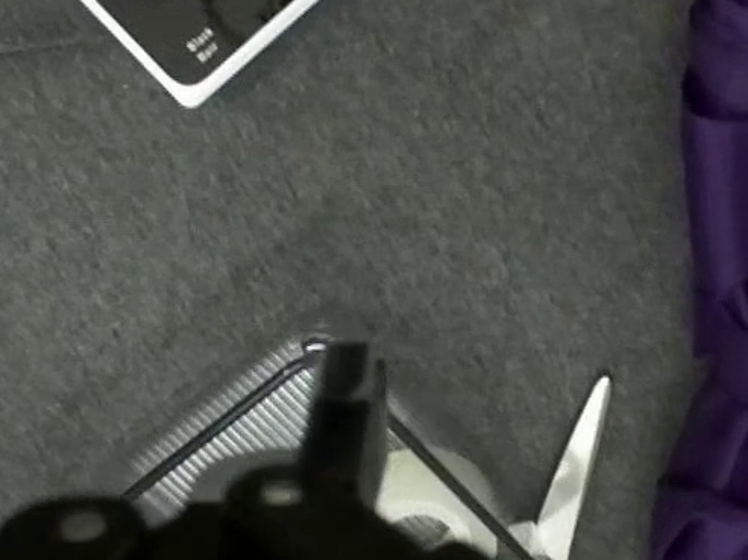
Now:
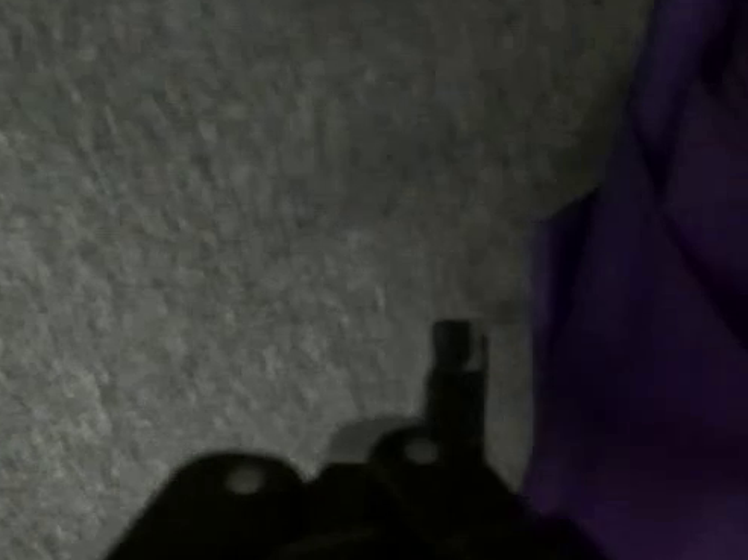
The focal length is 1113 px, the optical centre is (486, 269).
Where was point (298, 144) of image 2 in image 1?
[585, 96]
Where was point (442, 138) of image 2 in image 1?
[654, 76]
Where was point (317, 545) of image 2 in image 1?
on the gripper
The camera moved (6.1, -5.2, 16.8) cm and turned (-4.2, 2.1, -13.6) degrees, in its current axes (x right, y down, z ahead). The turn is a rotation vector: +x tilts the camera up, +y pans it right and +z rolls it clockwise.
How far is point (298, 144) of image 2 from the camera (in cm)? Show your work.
In image 1: (585, 96)
Lens distortion: small
With the camera's turn undone = (585, 96) rotated by (4.2, -2.1, 13.6) degrees = (593, 37)
Disparity in x = 593 - 298 = 295 px
Pixels from centre = 593 - 486 = 107 px
Depth = (focal length × move right - pixels from centre × move ahead) / disparity = (1113 × 6.1 - 107 × 16.8) / 295 = (6789.3 - 1797.6) / 295 = 4991.7 / 295 = 16.9 cm
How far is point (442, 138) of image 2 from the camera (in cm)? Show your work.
In image 1: (654, 76)
Lens distortion: small
With the camera's turn undone = (654, 76) rotated by (4.2, -2.1, 13.6) degrees = (666, 34)
Disparity in x = 666 - 442 = 224 px
Pixels from centre = 666 - 486 = 180 px
Depth = (focal length × move right - pixels from centre × move ahead) / disparity = (1113 × 6.1 - 180 × 16.8) / 224 = (6789.3 - 3024) / 224 = 3765.3 / 224 = 16.8 cm
